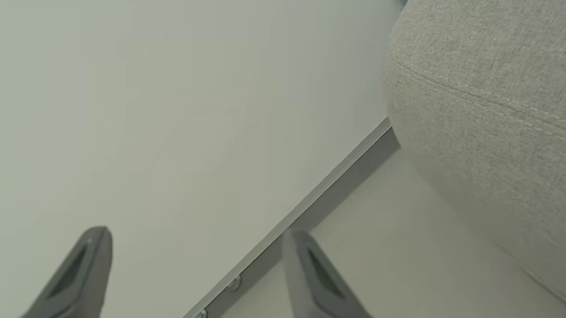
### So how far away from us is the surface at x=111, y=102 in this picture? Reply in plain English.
About 59.8 cm.

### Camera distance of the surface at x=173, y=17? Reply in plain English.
Its depth is about 58.4 cm.

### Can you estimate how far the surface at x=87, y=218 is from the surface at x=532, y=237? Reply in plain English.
About 59.2 cm apart.

